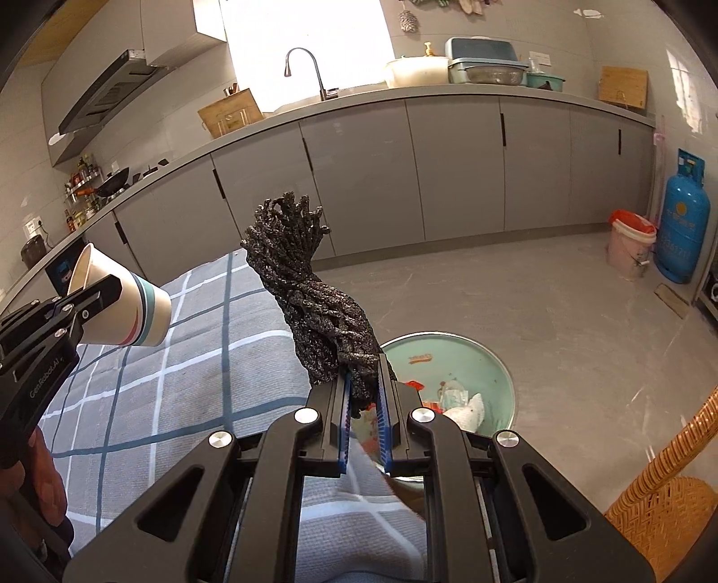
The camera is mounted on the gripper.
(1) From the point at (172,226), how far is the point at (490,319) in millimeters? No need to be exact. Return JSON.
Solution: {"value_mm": 1532}
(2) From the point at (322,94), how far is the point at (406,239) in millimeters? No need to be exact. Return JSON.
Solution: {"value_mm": 903}
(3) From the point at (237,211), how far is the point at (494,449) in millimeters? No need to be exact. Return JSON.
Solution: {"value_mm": 1321}
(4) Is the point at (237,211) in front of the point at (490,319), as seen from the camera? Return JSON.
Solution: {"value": false}
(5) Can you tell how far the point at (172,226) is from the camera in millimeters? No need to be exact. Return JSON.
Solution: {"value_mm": 1183}
